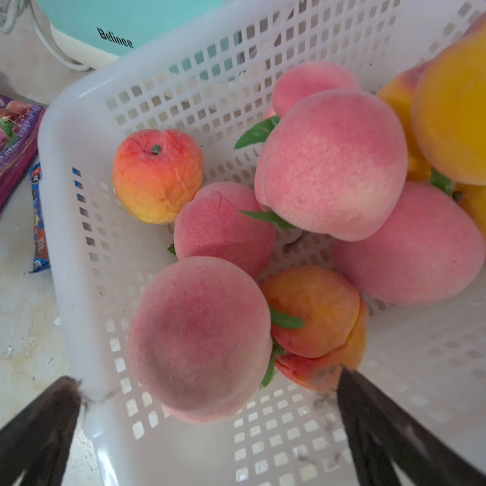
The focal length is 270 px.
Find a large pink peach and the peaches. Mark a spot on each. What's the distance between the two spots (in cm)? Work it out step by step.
Large pink peach: at (198, 336), depth ≈ 12.1 cm
Peaches: at (333, 164), depth ≈ 12.9 cm
Difference in the image plane ≈ 9.7 cm
Depth difference = 12.9 − 12.1 = 0.8 cm
Distance = √(difference in the image plane² + depth difference²) = √(9.7² + 0.8²) = 9.7 cm
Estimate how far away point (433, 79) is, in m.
0.140
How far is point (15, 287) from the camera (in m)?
0.276
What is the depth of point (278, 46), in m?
0.209
